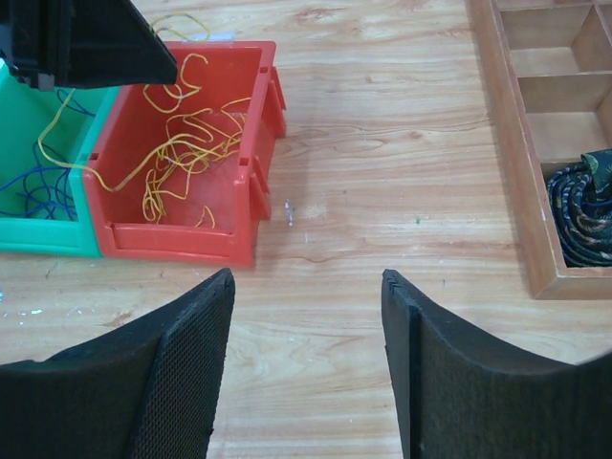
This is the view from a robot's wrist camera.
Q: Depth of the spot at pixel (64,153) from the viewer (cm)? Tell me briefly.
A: It's 41.4 cm away.
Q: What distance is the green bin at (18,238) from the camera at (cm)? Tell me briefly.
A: Somewhere near 33.2 cm.
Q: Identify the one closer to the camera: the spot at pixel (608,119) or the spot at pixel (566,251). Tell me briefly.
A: That would be the spot at pixel (566,251).
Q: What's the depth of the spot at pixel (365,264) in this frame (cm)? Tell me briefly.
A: It's 32.0 cm away.
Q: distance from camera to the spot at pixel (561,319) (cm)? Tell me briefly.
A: Somewhere near 28.0 cm.
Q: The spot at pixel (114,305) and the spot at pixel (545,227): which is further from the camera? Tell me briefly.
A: The farther one is the spot at pixel (114,305).
